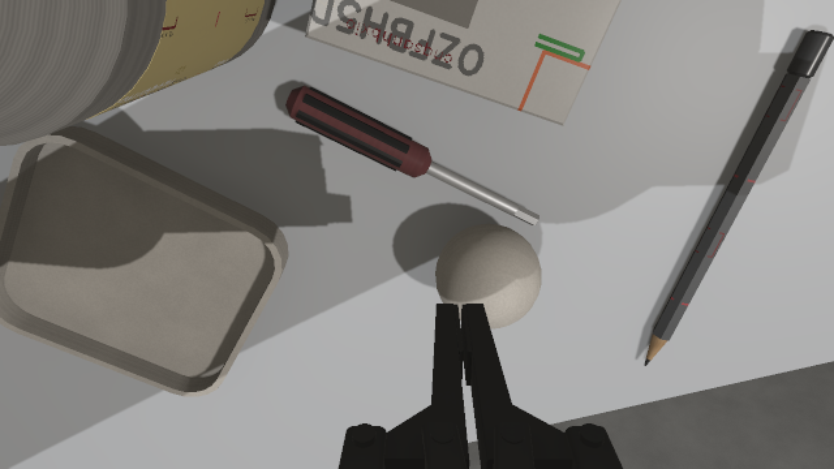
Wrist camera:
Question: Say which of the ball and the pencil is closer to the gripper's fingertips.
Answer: The ball is nearest.

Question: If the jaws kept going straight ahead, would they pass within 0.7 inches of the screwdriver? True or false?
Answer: False.

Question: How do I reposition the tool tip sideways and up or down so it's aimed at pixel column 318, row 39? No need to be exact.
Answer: Shift 2 inches to the left and 3 inches up.

